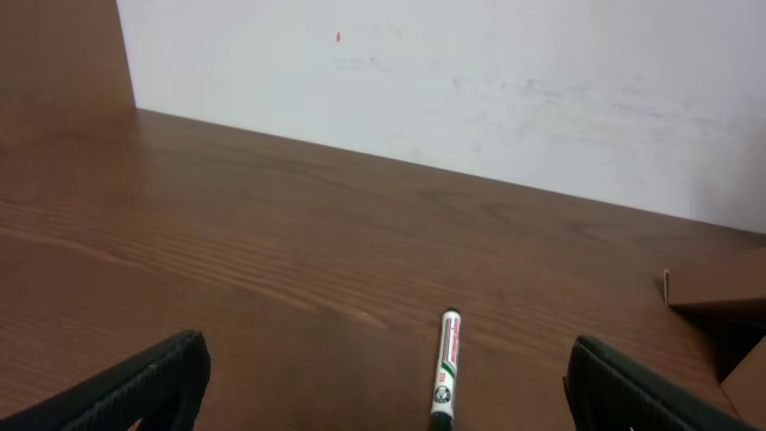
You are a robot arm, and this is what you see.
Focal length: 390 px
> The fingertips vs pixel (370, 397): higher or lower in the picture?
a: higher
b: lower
a
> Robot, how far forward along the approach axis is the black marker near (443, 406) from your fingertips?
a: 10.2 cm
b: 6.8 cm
a
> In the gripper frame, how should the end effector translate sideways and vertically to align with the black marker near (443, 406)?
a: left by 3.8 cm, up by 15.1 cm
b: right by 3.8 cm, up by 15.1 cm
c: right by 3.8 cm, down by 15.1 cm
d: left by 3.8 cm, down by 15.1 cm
c
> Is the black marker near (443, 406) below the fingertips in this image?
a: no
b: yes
b
